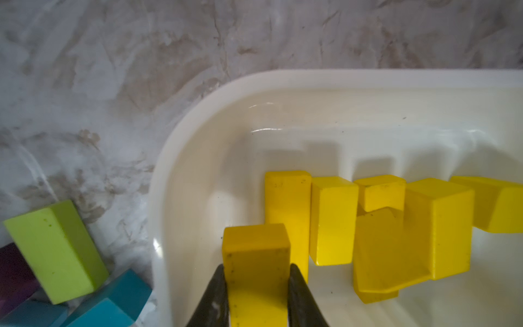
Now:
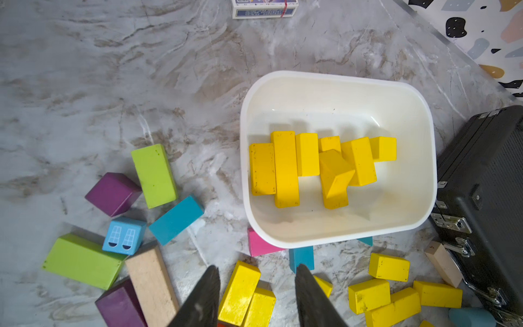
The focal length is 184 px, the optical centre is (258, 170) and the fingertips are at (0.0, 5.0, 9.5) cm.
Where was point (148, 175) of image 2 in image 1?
[40, 257]
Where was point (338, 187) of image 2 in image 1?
[384, 290]
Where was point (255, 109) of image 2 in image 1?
[233, 133]
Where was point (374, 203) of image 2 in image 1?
[445, 290]
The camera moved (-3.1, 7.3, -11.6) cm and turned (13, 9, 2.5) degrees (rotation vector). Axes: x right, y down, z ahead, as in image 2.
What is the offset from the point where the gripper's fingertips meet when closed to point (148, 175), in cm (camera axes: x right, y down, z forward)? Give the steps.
In image 1: (40, 257)
Lens distortion: small
With the camera's turn undone = (40, 257) rotated by (-13, -9, -2.5) degrees = (-97, 368)
Parallax in x = -97 - 148 = -245 px
Pixels from centre = -97 - 258 = -355 px
Depth = (focal length * move right - pixels from centre * move ahead) / parallax = (184 * (-3.1) - (-355) * (-11.6)) / (-245) = (-570.4 - 4118) / (-245) = -4688.4 / (-245) = 19.1 cm
Right of the camera = (x - centre x) * depth / focal length = (148 - 258) * 19.1 / 184 = -11.4 cm
Down from the camera = (y - centre y) * depth / focal length = (175 - 170) * 19.1 / 184 = 0.5 cm
From the fingertips = (right, down, depth) - fingertips = (-11.4, 0.5, 19.1) - (0.0, 5.0, 9.5) = (-11.4, -4.5, 9.6) cm
Between the fingers? no
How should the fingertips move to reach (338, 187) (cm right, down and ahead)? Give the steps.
In image 1: (384, 290)
Lens distortion: small
With the camera's turn undone = (384, 290) rotated by (-13, -9, -2.5) degrees = (370, 338)
Parallax in y = 338 - 187 = 151 px
Pixels from centre = 338 - 170 = 168 px
Depth = (focal length * move down - pixels from centre * move ahead) / parallax = (184 * 7.3 - 168 * (-11.6)) / 151 = (1343.2 - (-1948.8)) / 151 = 3292 / 151 = 21.8 cm
Right of the camera: about 9.6 cm
Down from the camera: about 1.9 cm
From the fingertips = (right, down, depth) - fingertips = (9.6, 1.9, 21.8) - (0.0, 5.0, 9.5) = (9.6, -3.1, 12.3) cm
Between the fingers? no
